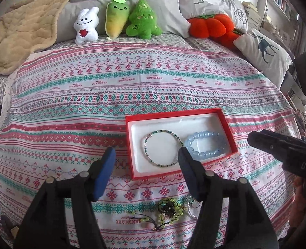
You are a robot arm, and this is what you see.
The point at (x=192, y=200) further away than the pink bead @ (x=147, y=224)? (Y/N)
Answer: Y
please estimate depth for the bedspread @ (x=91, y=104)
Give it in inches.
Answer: approximately 9.3 in
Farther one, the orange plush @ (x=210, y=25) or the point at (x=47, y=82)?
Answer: the orange plush @ (x=210, y=25)
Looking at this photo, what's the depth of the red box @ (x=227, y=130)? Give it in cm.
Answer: approximately 19.8 cm
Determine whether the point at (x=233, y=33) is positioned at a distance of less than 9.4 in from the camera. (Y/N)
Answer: N
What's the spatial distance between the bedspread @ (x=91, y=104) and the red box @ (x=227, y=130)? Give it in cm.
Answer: approximately 27.6 cm
